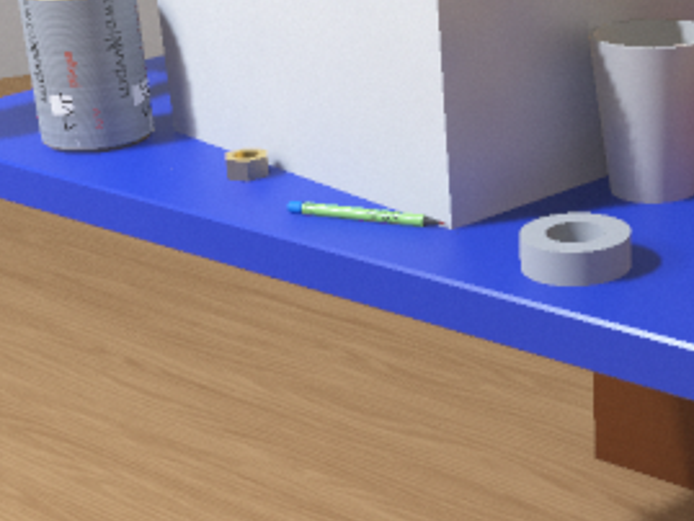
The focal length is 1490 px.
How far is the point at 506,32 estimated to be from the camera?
846 millimetres

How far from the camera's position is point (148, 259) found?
2.79 metres

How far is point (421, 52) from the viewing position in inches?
32.85

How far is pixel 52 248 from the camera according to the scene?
288.4 cm

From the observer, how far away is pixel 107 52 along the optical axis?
40.40 inches

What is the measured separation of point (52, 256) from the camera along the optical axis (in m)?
2.85

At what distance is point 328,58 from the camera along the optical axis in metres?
0.91

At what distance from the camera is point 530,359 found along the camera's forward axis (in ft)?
7.40

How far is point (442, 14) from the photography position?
2.673ft
